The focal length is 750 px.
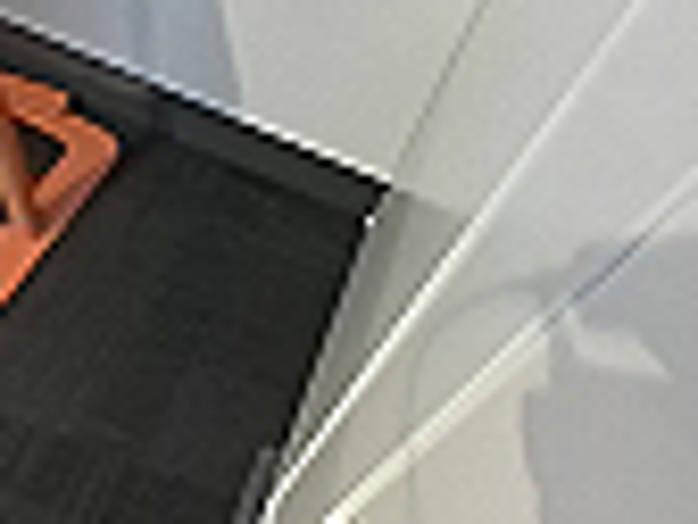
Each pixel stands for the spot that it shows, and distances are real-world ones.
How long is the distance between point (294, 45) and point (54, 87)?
0.433 m

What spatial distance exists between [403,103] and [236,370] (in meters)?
0.440

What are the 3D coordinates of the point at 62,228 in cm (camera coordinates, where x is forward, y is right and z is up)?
(110.8, -39.7, 4.8)

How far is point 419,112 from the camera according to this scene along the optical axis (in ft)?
3.474

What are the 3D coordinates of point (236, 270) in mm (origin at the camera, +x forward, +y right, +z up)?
(1145, -162, -12)

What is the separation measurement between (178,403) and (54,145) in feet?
1.486

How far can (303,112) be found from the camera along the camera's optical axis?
1.133 m

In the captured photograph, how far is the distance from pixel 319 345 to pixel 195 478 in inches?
9.93

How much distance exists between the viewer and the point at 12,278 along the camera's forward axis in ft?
3.413

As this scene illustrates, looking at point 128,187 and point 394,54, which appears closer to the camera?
point 394,54

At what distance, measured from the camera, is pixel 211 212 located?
1191mm

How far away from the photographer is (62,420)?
3.194 feet

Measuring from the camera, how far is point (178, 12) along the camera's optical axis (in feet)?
3.447

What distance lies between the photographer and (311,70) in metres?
1.064

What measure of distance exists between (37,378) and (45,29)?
20.35 inches

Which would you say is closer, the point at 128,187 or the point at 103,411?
the point at 103,411

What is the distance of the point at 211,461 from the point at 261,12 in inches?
23.25

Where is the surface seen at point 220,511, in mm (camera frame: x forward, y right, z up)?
(963, -156, -311)

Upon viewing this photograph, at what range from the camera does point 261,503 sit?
969mm

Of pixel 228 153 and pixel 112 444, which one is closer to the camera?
pixel 112 444

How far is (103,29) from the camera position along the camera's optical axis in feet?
3.675
